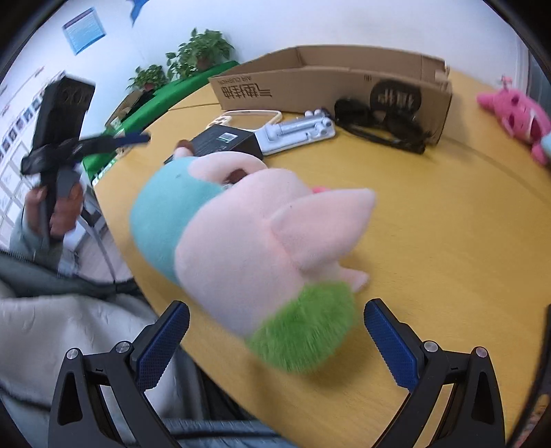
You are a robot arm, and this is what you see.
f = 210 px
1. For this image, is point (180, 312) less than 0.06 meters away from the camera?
no
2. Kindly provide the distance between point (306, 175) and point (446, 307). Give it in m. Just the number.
0.196
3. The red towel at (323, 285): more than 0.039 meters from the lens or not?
not visible
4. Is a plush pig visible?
yes
